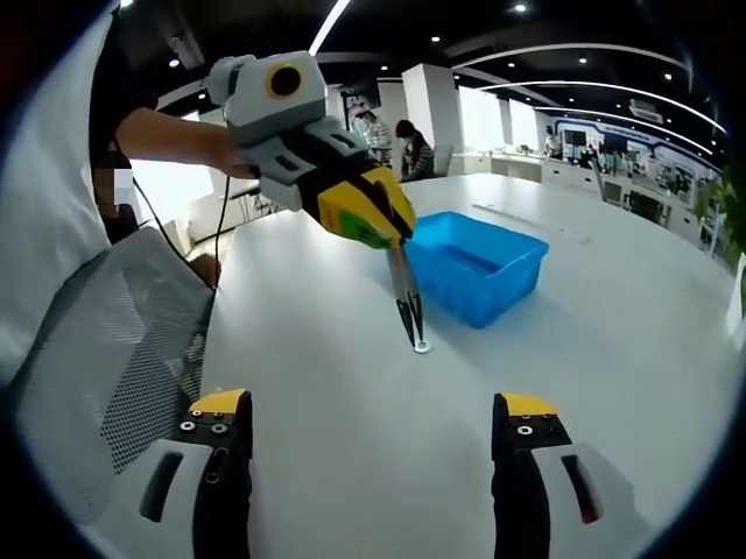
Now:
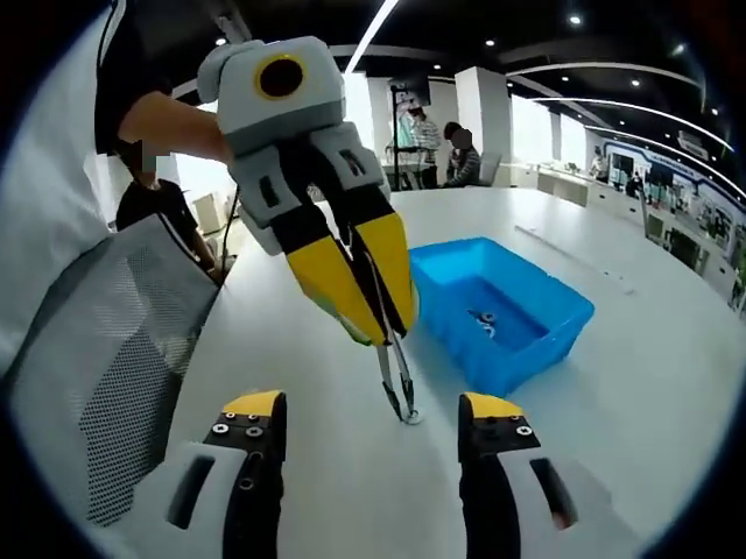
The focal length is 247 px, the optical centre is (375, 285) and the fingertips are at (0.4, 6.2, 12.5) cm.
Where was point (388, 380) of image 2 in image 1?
[402, 296]
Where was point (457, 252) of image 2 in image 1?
[427, 226]
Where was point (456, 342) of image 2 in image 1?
[442, 286]
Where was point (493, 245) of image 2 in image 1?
[457, 216]
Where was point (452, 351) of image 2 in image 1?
[439, 295]
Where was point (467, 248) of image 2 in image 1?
[435, 222]
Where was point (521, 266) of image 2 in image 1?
[483, 228]
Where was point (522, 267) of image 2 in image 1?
[484, 229]
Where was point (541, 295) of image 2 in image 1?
[503, 246]
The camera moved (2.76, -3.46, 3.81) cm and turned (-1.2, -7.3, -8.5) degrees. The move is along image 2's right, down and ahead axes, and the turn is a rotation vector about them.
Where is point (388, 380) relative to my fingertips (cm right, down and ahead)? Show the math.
Same point in image 1: (402, 296)
Lens distortion: too large to triangulate
Depth by eye ≈ 12.1 cm
Right of the camera ≈ 0.7 cm
Down from the camera ≈ 5.0 cm
From the fingertips = (right, down, depth) − fingertips = (0.7, 5.0, 12.1) − (0.4, 6.2, 12.5) = (0.3, -1.2, -0.4) cm
Between the fingers? maybe
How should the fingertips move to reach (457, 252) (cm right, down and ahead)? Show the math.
Same point in image 1: (427, 226)
Lens distortion: small
With the camera's turn undone = (427, 226) rotated by (1.2, 7.3, 8.5) degrees = (470, 229)
Disparity in y = 229 − 252 = -23 px
Pixels from centre = 229 − 285 = -56 px
Depth = (focal length × move down − pixels from centre × move ahead) ÷ disparity = (247 × (-3.46) − (-56) × 3.81) ÷ (-23) = (-854.62 − (-213.36)) ÷ (-23) = -641.26 ÷ (-23) = 27.9 cm
Right of the camera ≈ 9.7 cm
Down from the camera ≈ -3.9 cm
From the fingertips = (right, down, depth) − fingertips = (9.7, -3.9, 27.9) − (0.4, 6.2, 12.5) = (9.3, -10.1, 15.4) cm
Between the fingers? no
